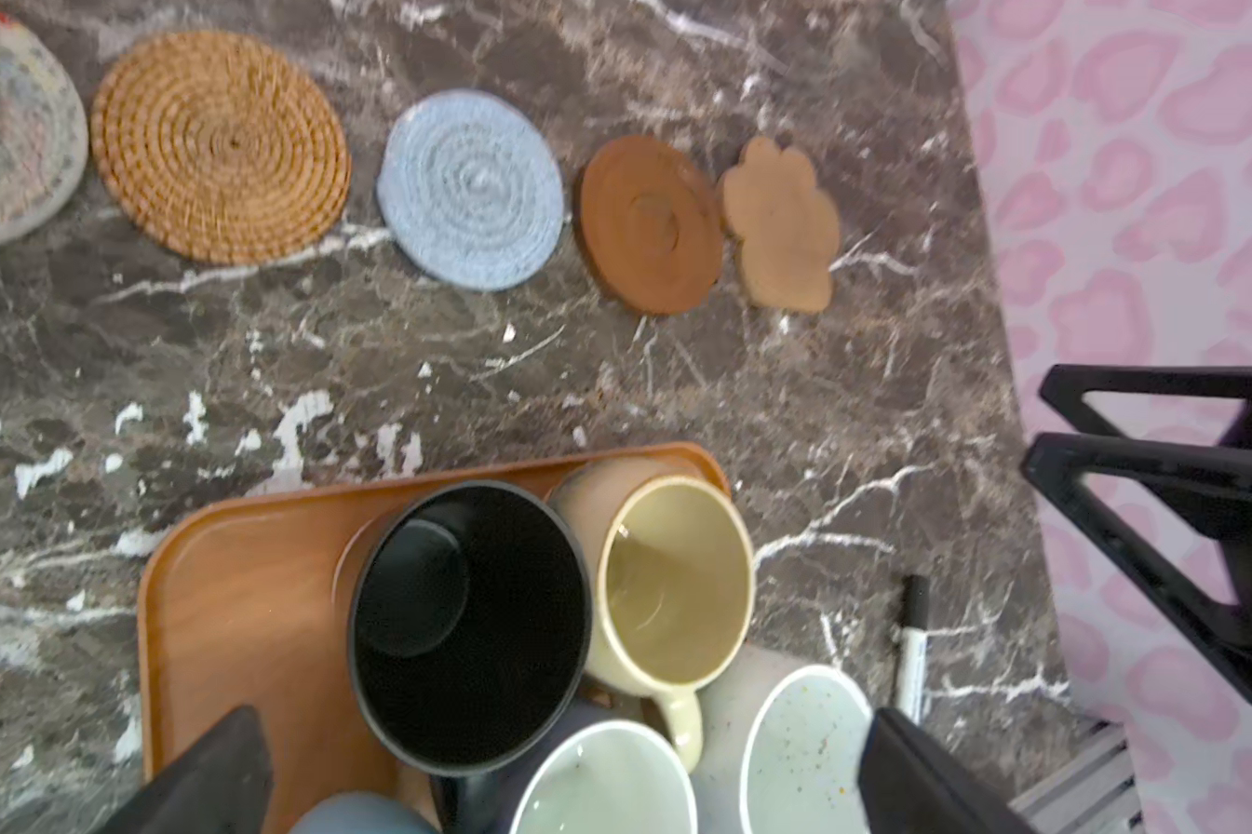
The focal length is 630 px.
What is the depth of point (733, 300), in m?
0.433
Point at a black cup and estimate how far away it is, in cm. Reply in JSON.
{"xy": [473, 602], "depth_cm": 30.4}
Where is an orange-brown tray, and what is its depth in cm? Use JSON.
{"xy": [237, 613], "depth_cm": 26.8}
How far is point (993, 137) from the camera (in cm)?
66.1
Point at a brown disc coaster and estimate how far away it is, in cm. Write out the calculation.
Pixel: (219, 137)
Edge pixels: (141, 227), (298, 70)
Apparent span = √((298 − 141)² + (227 − 70)²) = 222 px
Physical span ≈ 10.4 cm
Distance from the camera = focal length × physical span / apparent span = 630 × 10.4 / 222 = 29.5 cm
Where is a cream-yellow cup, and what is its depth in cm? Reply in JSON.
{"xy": [659, 529], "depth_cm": 32.5}
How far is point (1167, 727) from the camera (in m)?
0.561
